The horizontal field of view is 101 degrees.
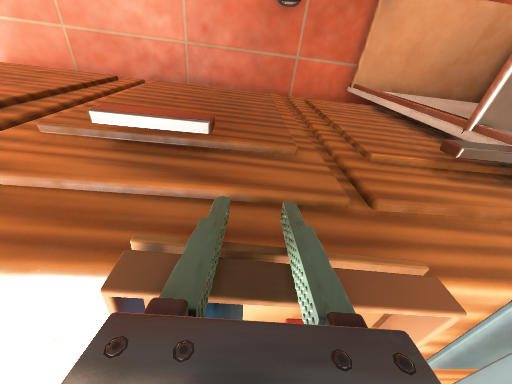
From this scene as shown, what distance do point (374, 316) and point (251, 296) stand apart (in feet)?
0.51

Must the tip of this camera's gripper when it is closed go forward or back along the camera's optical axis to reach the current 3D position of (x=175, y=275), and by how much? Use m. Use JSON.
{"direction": "back", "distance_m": 0.085}

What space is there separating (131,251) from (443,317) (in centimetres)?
21.0

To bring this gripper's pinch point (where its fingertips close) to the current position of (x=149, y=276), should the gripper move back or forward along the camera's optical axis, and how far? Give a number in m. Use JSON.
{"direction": "back", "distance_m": 0.050}

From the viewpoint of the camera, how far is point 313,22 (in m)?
0.81

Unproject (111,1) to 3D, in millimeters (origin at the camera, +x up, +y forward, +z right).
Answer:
(684, 761, -519)

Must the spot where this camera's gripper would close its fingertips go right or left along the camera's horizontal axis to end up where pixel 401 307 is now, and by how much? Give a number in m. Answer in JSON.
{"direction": "right", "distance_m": 0.090}

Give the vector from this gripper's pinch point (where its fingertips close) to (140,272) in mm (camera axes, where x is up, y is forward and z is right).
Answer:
(-32, -49, -65)

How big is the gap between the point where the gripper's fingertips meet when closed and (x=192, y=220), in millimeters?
88

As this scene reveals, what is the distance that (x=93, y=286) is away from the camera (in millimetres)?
174

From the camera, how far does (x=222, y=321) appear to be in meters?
0.06

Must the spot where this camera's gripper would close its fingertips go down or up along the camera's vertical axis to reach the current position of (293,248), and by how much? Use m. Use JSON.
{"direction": "down", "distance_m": 0.018}

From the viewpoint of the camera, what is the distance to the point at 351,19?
81.2 cm

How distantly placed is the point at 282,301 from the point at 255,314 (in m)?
0.09

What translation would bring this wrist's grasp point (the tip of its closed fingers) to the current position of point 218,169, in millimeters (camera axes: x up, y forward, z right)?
(44, 122, -51)

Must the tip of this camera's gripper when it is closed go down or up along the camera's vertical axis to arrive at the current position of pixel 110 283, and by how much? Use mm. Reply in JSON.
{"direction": "down", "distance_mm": 35}

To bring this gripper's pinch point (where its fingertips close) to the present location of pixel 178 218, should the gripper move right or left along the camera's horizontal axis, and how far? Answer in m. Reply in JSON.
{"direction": "left", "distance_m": 0.081}

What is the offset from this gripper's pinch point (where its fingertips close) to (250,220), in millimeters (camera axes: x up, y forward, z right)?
(-18, 66, -6)

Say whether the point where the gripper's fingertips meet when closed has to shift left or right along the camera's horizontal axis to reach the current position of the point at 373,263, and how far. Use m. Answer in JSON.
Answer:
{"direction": "right", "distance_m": 0.088}

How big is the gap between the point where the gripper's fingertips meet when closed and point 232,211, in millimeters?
80
